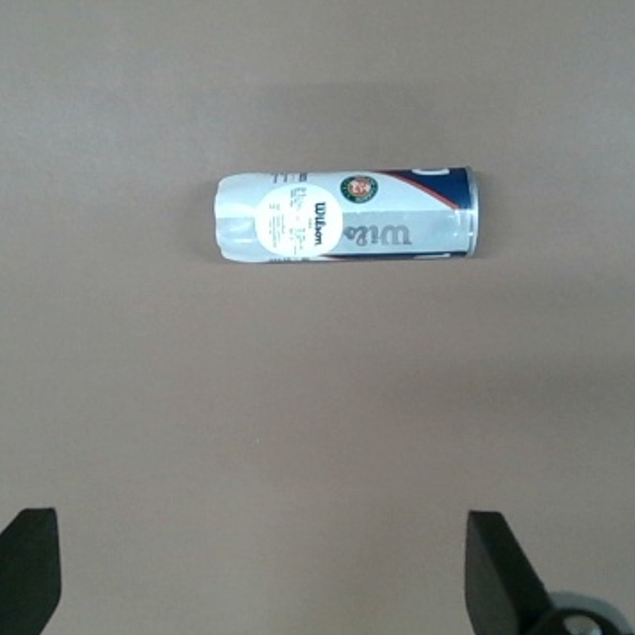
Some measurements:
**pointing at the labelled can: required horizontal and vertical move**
7.6 cm right and 9.0 cm up

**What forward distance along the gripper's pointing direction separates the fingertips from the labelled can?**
~39.2 cm

